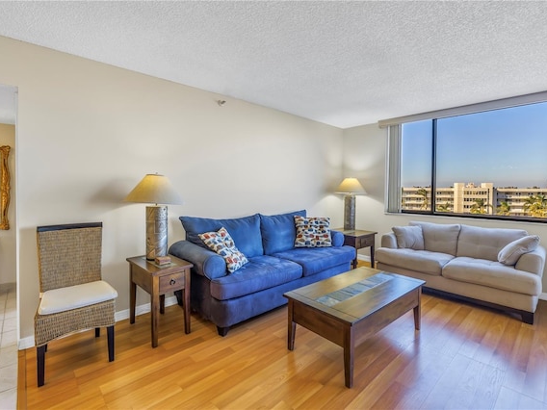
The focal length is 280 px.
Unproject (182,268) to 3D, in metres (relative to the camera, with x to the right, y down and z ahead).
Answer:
(-0.80, 0.55, 2.44)

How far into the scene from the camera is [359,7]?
181 cm

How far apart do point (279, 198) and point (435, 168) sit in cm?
245

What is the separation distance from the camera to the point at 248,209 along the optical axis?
12.6ft

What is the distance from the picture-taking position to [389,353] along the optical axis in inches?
87.8

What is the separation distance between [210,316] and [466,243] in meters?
3.28

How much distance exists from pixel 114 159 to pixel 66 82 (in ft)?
2.38

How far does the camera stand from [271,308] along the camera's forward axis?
279 centimetres

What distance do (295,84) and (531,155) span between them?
3.13m

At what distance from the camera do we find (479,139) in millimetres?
4028

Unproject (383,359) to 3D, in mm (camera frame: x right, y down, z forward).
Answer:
(833, 1172, 2155)

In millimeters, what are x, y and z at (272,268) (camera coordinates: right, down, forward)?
(-18, 632, 2815)

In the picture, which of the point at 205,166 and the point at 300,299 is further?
the point at 205,166

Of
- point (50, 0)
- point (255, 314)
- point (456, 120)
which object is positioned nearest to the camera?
point (50, 0)

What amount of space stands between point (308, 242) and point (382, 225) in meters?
1.79

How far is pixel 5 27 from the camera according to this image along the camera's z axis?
6.56 feet

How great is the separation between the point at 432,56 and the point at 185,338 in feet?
10.6

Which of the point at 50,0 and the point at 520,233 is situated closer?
the point at 50,0

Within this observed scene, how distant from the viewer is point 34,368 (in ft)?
6.53

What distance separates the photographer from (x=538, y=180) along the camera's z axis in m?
3.58

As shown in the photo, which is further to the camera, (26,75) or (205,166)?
(205,166)

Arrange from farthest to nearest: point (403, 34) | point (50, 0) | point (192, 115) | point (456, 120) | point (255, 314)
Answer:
point (456, 120) → point (192, 115) → point (255, 314) → point (403, 34) → point (50, 0)

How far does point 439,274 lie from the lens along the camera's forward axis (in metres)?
3.33
